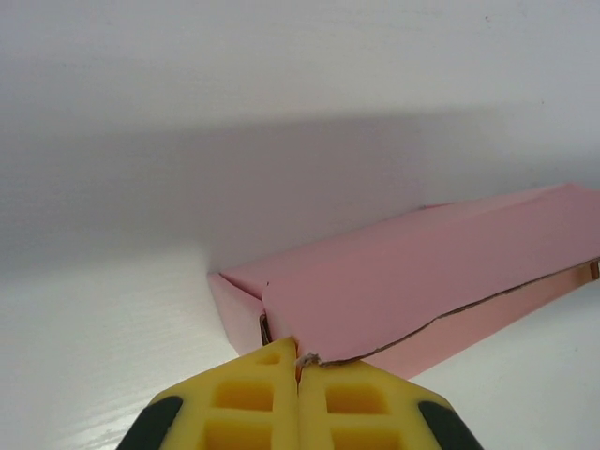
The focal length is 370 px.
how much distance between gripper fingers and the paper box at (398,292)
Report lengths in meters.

0.031 metres away.

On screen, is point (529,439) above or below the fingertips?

In the frame, point (529,439) is below the fingertips.

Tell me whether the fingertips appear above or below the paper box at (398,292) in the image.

The fingertips appear below the paper box at (398,292) in the image.

